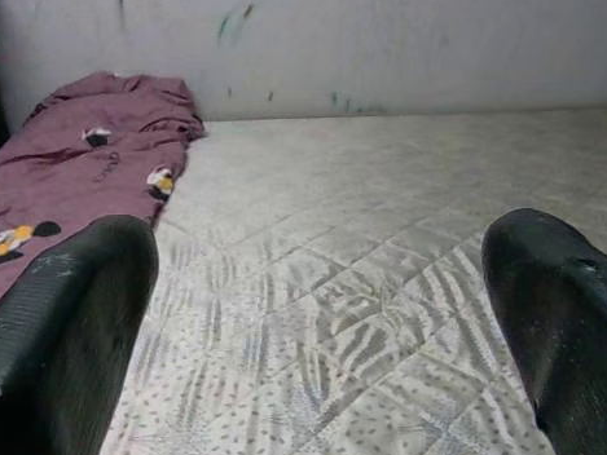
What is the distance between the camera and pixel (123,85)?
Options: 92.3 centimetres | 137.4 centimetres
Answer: 137.4 centimetres
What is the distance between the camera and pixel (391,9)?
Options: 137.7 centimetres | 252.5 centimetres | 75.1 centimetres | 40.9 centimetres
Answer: 137.7 centimetres
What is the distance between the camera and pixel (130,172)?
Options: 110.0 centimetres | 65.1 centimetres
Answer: 110.0 centimetres
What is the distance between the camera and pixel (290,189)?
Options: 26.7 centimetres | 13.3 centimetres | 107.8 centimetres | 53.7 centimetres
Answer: 107.8 centimetres
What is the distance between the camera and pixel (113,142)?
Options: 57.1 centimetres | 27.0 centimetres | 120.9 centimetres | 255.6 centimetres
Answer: 120.9 centimetres
